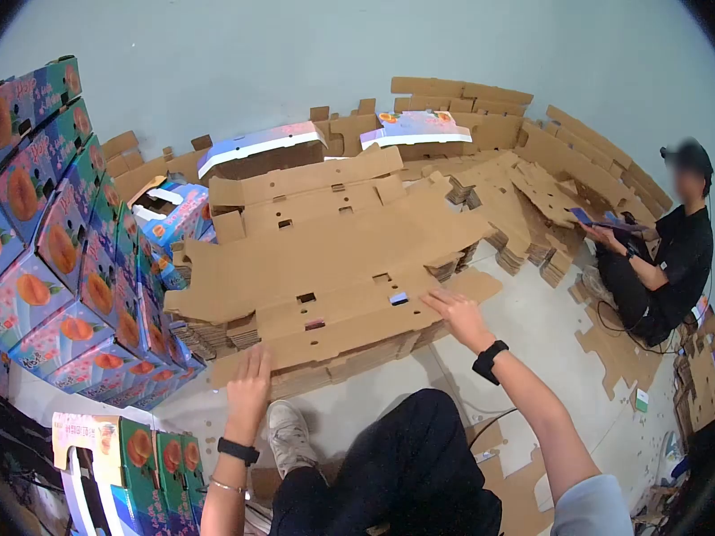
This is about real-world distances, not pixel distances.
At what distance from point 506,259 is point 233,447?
899mm

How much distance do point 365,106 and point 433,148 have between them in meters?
0.395

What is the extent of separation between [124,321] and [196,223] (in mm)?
481

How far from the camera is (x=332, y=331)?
48.7 cm

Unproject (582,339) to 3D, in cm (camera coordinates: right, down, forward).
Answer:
(77.5, 25.2, 68.1)

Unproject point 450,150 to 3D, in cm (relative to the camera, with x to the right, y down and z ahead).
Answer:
(48.9, -61.2, 128.1)

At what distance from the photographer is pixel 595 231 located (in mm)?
729

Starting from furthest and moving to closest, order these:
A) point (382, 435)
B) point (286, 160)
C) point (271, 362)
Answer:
point (286, 160)
point (382, 435)
point (271, 362)

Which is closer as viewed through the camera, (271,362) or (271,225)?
(271,362)

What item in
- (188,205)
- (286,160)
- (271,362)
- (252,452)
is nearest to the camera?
(252,452)

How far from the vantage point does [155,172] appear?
2.735ft

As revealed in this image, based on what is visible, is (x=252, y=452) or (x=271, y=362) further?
(x=271, y=362)

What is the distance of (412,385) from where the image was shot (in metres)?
0.622

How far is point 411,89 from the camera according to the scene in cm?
103.6

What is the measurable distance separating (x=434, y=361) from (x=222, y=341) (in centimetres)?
55.4

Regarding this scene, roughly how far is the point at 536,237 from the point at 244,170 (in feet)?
3.946

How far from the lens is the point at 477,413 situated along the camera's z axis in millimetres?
575

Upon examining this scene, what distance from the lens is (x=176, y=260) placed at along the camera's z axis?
0.607 metres

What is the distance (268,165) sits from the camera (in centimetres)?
105.6

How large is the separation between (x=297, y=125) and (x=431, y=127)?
598 mm

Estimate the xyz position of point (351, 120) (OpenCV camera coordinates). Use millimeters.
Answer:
(-26, -629, 1052)

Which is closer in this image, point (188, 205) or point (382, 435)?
point (382, 435)

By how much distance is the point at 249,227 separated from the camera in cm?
71.3
